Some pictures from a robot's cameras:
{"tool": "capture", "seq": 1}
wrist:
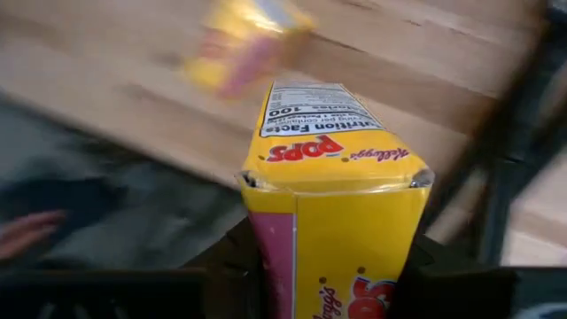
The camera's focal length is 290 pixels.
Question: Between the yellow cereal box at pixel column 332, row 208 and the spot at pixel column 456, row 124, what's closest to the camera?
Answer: the yellow cereal box at pixel column 332, row 208

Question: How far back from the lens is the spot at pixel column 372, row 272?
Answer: 6.3 centimeters

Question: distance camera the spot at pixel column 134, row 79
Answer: 37.4 centimeters

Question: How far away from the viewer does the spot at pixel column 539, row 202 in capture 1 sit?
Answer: 31.3 centimeters

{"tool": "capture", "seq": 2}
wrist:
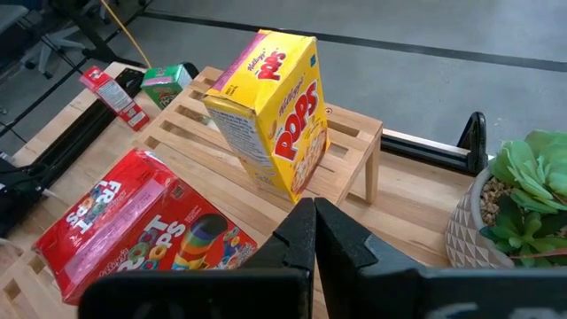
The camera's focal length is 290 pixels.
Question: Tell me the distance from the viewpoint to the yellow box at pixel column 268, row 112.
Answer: 16.7 centimeters

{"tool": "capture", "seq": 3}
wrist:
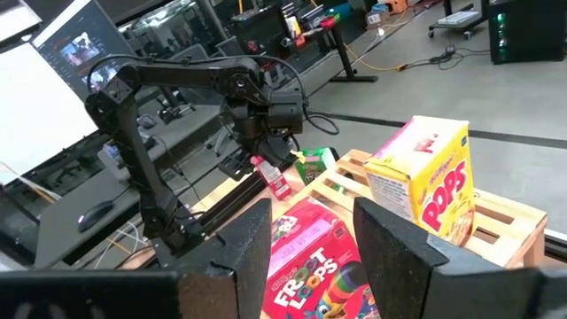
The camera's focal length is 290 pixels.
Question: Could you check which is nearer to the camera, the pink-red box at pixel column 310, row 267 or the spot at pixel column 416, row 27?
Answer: the pink-red box at pixel column 310, row 267

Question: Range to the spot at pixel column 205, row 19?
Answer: 342.8 centimeters

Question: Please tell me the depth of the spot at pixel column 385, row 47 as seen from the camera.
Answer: 393.9 centimeters

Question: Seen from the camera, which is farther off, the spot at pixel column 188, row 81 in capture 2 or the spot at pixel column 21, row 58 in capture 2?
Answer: the spot at pixel column 21, row 58 in capture 2

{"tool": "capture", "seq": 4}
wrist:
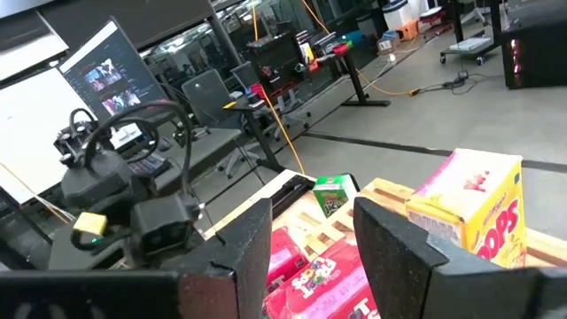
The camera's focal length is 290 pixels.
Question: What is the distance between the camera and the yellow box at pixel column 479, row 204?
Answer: 17.4 centimeters

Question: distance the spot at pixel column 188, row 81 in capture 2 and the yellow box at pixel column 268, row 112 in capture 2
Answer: 39.9 centimeters

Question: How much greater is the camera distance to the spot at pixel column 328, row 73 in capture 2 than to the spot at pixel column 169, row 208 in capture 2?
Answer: 165.8 centimeters

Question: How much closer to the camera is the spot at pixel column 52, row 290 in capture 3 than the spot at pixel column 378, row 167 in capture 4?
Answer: 223.2 centimeters

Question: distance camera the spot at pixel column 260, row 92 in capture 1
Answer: 34.0 centimeters

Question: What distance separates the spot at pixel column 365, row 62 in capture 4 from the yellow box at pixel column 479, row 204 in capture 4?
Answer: 506.1 centimeters

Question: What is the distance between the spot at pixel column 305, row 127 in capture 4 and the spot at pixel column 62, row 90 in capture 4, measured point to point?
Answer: 271.5 centimeters

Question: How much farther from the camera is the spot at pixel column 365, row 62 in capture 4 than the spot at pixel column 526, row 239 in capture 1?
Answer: 447.1 centimeters

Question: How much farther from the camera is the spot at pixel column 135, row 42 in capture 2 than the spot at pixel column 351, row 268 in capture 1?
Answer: 244.6 centimeters

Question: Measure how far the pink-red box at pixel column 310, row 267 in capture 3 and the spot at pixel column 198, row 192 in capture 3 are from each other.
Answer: 272.5 centimeters

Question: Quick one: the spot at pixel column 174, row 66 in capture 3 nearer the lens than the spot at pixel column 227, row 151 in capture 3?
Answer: yes

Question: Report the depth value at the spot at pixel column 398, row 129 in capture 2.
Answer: 145.5 centimeters

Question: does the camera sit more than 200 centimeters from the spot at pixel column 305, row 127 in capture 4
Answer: yes

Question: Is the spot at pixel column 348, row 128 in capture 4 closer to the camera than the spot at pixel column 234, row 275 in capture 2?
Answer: no

